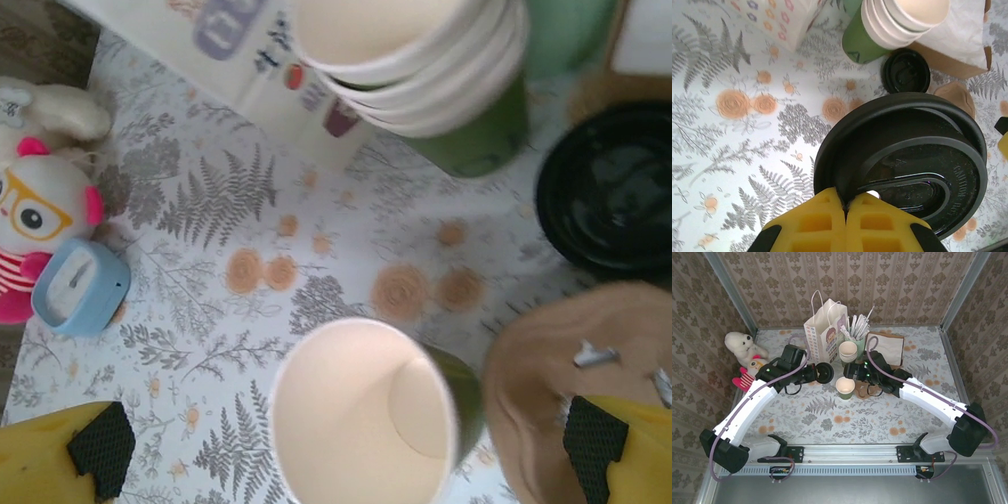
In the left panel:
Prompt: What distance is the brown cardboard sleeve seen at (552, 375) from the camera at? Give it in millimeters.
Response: Its depth is about 240 mm.

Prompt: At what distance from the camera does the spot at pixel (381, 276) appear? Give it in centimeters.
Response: That's 31.6 cm.

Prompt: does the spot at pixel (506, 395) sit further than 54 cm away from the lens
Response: No

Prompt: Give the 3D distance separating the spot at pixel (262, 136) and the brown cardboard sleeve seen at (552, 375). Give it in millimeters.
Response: Looks like 309 mm.

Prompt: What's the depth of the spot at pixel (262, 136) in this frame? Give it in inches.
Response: I'd estimate 16.3 in.

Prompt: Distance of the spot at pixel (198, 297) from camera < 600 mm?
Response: Yes

